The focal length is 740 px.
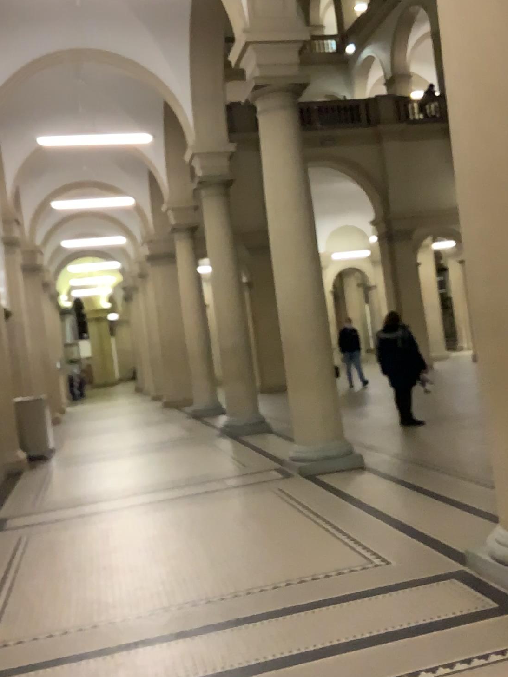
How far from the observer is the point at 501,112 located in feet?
12.5

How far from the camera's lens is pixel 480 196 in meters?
3.86

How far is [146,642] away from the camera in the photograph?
3.76 metres

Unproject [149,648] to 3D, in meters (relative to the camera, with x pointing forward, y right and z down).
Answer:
(3.67, -0.51, 1.51)

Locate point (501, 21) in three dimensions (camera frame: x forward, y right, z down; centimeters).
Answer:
(381, 129, -165)

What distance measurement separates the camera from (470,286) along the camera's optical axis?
3893 mm

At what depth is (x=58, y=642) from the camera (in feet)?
12.8

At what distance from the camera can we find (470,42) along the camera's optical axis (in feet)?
12.6

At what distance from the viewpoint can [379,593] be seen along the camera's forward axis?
3.99 meters

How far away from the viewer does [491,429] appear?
3932 millimetres

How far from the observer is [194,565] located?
4.91m

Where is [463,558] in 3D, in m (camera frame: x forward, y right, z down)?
(4.36, 1.23, 1.29)
